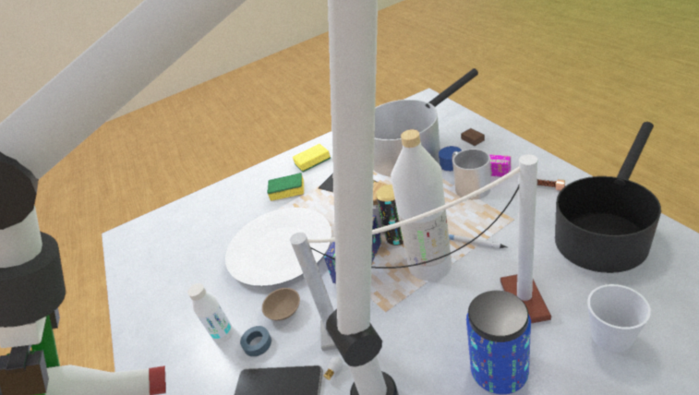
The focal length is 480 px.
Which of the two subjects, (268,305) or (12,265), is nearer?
(12,265)

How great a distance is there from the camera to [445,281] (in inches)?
36.60

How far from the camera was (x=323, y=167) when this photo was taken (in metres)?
1.334

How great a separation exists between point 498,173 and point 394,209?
0.323 metres

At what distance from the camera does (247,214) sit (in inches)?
48.74

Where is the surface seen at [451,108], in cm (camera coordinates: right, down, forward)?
(30.6, -26.8, 143.9)

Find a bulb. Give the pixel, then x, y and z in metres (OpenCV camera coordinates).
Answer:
(333,367), at (-0.027, 0.291, 0.810)

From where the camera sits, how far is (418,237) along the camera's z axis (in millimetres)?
868

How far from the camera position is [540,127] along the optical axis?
246.9cm

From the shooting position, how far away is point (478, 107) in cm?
275.5

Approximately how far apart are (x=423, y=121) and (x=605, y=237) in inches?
24.12

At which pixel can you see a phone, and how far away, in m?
(278, 388), 0.814 m

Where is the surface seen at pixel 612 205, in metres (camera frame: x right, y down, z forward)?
(0.528, 0.016, 0.954)

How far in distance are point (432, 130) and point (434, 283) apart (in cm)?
41.6

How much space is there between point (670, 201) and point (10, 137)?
2.170 m

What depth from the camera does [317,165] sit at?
1348 mm

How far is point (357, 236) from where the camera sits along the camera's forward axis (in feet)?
1.765

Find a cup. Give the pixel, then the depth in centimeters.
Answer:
(617,313), 77.1 centimeters

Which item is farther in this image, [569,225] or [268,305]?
[268,305]
